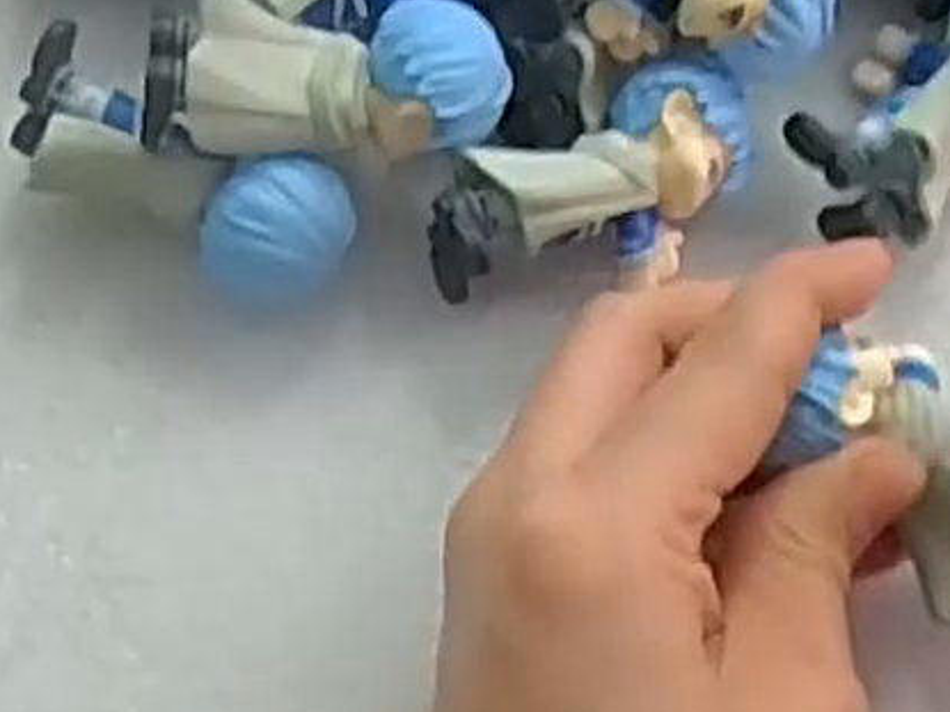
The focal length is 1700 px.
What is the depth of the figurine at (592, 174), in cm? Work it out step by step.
Endpoints: (431, 271), (749, 124)
Real size: about 6.2 cm
Size in the image = sqrt((749 - 431)^2 + (271 - 124)^2) = 350 px
Depth = focal length * real size / size in the image = 1700 * 6.2 / 350 = 30.1 cm
